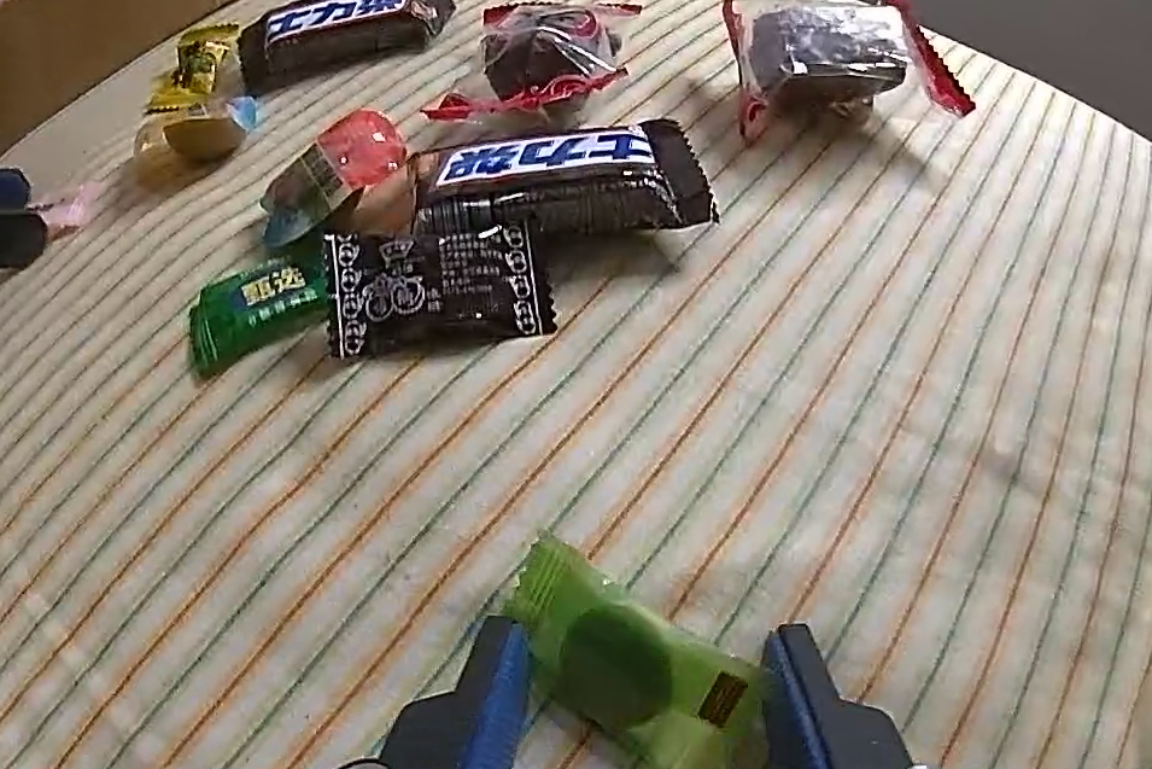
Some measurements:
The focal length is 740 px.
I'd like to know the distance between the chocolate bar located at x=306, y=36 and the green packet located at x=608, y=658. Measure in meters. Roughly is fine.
Roughly 0.23 m
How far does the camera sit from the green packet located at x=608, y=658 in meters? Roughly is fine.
Roughly 0.12 m
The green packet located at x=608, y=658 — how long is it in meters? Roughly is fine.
Roughly 0.04 m
